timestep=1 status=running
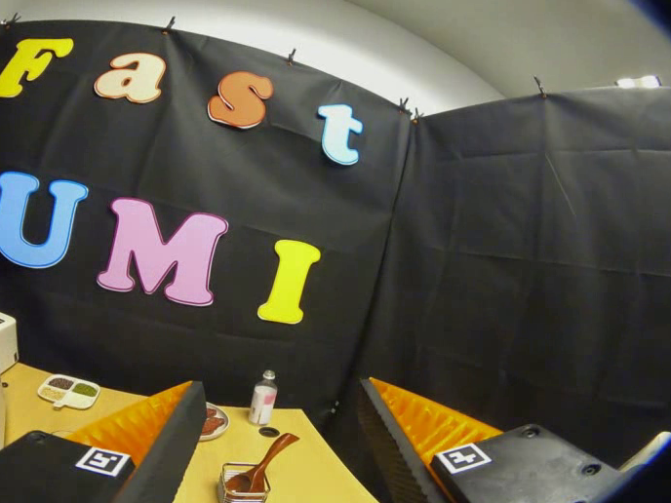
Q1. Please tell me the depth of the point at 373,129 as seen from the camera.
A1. Close to 1350 mm.

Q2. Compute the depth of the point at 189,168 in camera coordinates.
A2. 856 mm.

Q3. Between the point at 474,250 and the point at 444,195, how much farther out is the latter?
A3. About 183 mm.

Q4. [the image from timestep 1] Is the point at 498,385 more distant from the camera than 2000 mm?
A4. No

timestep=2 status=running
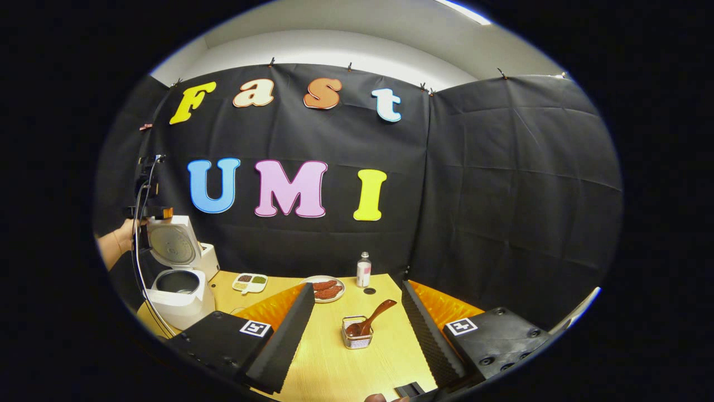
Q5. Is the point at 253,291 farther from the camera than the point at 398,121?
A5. No

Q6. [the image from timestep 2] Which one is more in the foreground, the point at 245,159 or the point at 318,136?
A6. The point at 245,159 is nearer the lens.

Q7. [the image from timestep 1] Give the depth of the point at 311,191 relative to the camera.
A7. 1112 mm.

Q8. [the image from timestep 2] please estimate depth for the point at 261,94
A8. Approximately 708 mm.

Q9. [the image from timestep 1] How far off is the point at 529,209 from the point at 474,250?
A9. Best guess: 272 mm.

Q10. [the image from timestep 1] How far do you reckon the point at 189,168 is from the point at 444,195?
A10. About 987 mm apart.

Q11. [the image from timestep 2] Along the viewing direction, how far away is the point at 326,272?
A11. It's about 917 mm away.

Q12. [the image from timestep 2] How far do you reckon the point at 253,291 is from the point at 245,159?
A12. Just about 706 mm.

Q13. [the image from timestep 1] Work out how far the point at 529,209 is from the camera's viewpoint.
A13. That's 958 mm.

